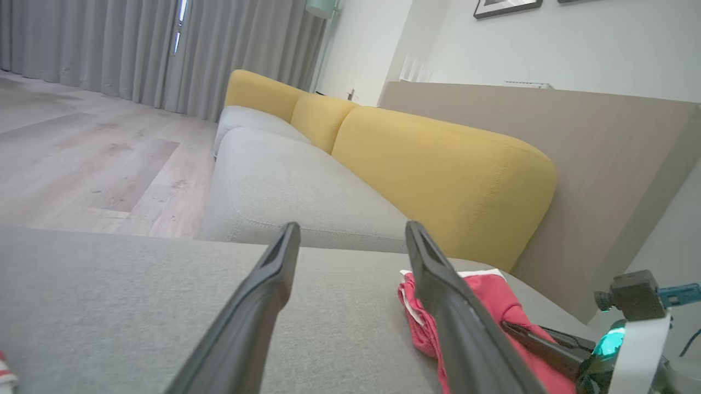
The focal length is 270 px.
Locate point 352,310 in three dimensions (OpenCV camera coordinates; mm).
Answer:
(3, 110, 291)

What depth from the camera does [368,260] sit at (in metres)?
0.428

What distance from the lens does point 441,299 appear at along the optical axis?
8.6 cm

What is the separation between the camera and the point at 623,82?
90.6 cm

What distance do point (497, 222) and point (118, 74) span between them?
3.658 meters

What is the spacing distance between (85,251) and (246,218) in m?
0.282

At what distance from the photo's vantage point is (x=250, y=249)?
350mm

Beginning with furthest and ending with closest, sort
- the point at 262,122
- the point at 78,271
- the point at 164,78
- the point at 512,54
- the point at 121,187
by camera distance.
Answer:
the point at 164,78 → the point at 262,122 → the point at 512,54 → the point at 121,187 → the point at 78,271

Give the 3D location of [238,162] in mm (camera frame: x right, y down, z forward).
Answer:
(-336, -140, 807)

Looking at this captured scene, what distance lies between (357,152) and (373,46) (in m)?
1.200

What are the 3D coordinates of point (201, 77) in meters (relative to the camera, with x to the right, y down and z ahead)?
(-1.645, -1.462, 2.916)

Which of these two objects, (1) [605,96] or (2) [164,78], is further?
(2) [164,78]

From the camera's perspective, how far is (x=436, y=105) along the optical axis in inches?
53.72

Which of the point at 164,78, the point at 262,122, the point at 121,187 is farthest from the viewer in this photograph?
the point at 164,78

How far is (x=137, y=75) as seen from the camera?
2676 millimetres

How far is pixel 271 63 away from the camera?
3127 mm

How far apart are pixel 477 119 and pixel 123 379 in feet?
4.232

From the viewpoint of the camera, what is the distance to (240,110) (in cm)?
203.1

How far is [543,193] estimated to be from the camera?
0.768 metres

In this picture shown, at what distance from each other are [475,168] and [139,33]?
3.469 metres

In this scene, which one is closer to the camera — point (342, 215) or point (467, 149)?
point (342, 215)

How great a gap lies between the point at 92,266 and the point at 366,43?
7.892 feet

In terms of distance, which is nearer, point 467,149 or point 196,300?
point 196,300
